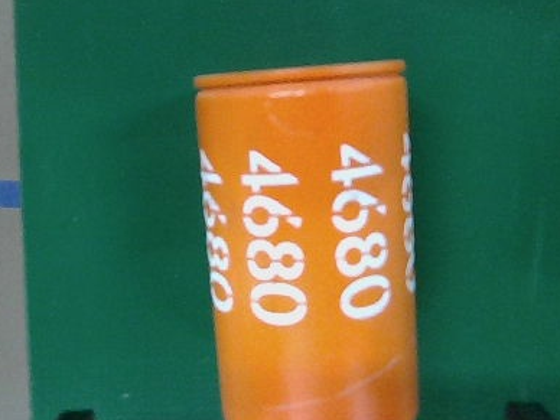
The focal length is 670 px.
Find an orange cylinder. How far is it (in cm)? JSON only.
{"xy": [303, 145], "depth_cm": 13.1}
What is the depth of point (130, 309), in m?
0.176
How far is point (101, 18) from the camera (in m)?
0.163
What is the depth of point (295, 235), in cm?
13.5
